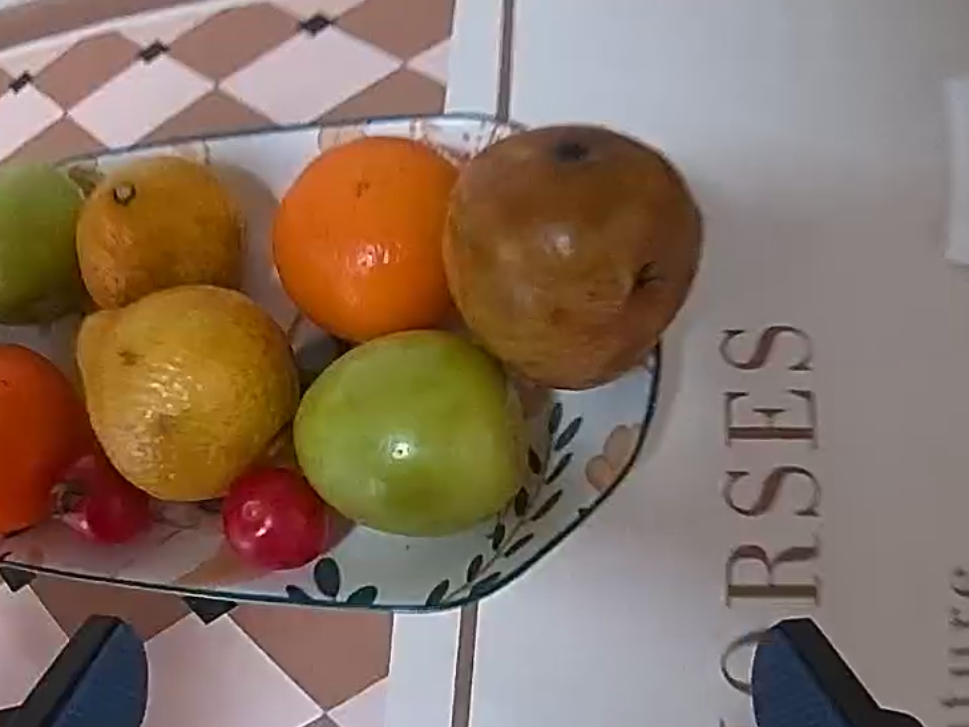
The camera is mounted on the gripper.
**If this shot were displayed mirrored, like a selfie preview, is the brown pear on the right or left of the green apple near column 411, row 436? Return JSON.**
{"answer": "left"}

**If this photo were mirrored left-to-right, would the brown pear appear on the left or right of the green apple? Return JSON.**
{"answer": "left"}

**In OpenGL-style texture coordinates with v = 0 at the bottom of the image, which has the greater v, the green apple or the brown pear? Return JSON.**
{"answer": "the brown pear"}

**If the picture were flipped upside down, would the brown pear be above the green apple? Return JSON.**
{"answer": "no"}

